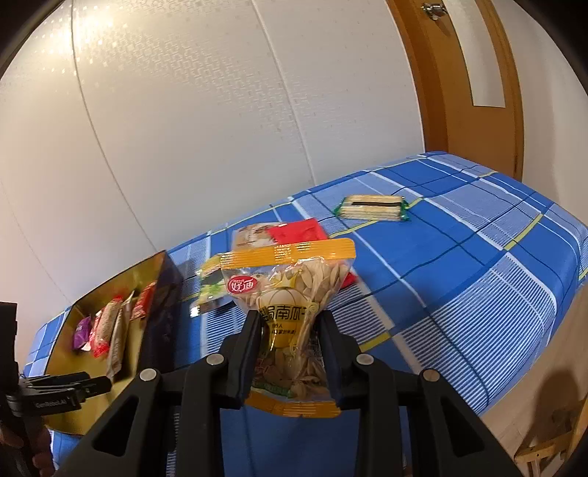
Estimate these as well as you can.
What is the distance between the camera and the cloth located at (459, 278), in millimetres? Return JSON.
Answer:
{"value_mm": 178}
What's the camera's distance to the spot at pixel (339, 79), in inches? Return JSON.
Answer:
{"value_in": 14.6}
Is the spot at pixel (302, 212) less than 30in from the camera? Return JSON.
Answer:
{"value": true}
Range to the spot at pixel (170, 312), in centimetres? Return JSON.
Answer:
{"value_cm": 24.3}
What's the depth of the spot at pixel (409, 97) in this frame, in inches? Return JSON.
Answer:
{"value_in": 16.6}
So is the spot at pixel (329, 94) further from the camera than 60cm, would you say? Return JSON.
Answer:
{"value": false}
